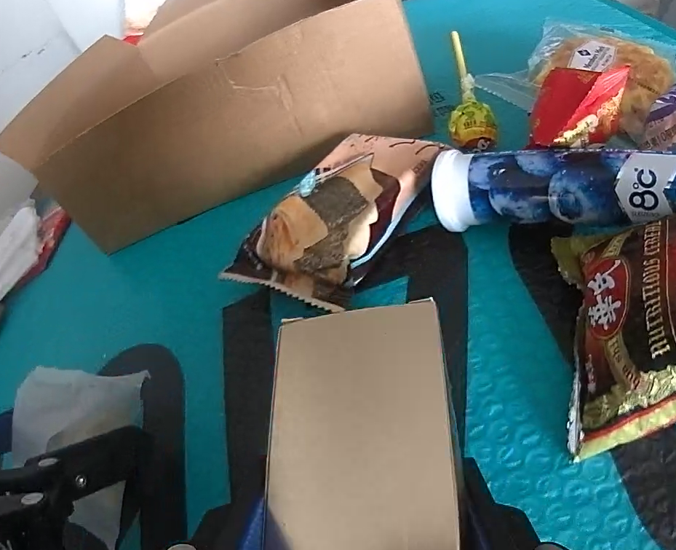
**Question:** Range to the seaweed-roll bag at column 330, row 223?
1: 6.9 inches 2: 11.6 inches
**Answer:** 1

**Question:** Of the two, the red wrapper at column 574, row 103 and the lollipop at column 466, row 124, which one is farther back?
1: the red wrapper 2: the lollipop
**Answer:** 2

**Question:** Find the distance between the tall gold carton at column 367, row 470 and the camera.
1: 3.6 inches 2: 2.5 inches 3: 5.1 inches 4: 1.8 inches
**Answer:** 1

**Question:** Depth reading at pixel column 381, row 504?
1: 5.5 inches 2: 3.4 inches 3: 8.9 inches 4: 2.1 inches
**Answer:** 2

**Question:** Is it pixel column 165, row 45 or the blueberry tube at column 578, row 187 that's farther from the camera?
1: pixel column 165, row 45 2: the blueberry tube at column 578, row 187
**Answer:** 1

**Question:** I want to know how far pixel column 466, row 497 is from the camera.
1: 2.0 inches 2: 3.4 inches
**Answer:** 2

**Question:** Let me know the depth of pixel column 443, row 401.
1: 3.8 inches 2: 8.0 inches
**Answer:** 1

